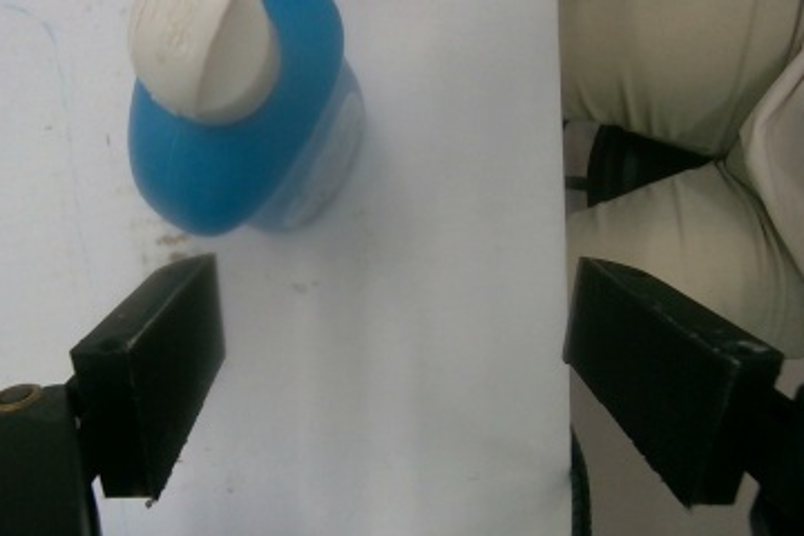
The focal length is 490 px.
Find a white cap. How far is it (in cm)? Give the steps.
Position in the image: (202, 41)
Edges: (135, 62), (278, 62)
Apparent size = 278 - 135 = 143 px
Real size ≈ 3.1 cm
Distance from the camera = focal length * real size / apparent size = 490 * 3.1 / 143 = 10.6 cm
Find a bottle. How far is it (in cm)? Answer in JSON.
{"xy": [246, 112], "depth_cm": 11.9}
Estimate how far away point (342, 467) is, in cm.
31.5
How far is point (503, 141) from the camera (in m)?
0.286
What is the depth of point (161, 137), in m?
0.129
